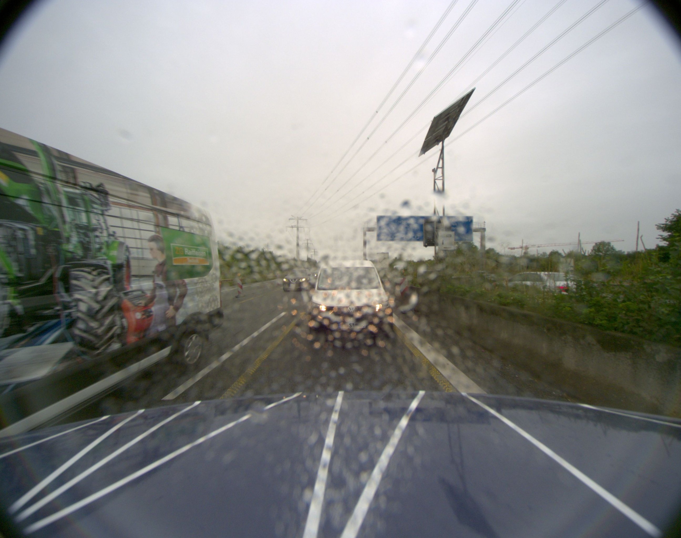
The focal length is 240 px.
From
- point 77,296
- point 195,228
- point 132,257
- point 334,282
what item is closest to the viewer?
point 77,296

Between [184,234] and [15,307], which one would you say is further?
[184,234]

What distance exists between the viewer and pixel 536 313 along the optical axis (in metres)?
4.02

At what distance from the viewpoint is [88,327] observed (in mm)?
2205

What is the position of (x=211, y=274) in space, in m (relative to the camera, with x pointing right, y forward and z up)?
(-2.38, 4.36, -0.05)

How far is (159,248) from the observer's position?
316 cm

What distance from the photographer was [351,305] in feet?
15.7

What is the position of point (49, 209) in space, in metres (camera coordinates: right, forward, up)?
(-2.45, 2.01, 0.52)

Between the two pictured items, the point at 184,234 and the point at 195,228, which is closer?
the point at 184,234

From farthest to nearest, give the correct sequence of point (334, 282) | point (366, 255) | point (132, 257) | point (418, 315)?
point (366, 255) → point (418, 315) → point (334, 282) → point (132, 257)

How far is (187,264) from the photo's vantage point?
3715 mm

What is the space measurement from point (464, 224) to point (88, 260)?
4443cm

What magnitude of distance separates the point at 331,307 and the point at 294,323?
313cm

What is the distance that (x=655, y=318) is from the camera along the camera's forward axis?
2.36 metres

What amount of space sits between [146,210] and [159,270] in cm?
78

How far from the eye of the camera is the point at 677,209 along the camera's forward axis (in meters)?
26.5

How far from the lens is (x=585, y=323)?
2944 millimetres

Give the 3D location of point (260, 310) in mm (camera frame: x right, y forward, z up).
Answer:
(-3476, 10239, -1638)

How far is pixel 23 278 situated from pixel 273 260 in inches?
2867

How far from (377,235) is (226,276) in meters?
23.7

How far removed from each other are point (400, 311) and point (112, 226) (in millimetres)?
7462

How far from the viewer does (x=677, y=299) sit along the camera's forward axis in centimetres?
208

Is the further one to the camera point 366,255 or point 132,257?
point 366,255
